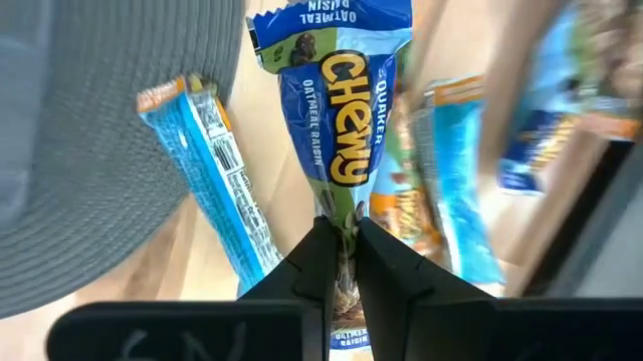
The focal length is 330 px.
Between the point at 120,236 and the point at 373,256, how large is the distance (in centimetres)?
16.0

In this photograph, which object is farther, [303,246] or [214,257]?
[214,257]

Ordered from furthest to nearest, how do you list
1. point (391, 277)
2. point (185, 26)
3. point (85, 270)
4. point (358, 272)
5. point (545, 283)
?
1. point (545, 283)
2. point (85, 270)
3. point (185, 26)
4. point (358, 272)
5. point (391, 277)

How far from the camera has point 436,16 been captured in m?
0.172

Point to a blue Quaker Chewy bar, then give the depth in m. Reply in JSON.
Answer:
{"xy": [337, 120], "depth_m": 0.083}

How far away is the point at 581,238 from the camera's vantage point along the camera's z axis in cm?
20.6

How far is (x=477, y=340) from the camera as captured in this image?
0.041 metres

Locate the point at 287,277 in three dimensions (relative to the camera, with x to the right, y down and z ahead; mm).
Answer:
(-6, 20, 66)

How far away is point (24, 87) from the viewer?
0.156 meters

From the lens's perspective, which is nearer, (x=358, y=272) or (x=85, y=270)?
(x=358, y=272)

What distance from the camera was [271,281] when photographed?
65 millimetres

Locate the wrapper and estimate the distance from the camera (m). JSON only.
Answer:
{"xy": [341, 213], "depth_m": 0.091}

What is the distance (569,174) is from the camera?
0.203 meters

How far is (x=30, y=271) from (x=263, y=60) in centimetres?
19.3

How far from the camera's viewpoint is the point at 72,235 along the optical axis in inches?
6.98

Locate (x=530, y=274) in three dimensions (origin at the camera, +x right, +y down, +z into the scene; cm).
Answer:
(14.4, 6.6, 22.1)

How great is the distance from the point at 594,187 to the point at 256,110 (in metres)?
0.211

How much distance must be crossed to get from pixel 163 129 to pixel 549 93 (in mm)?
195

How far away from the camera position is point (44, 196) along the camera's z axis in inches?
6.69
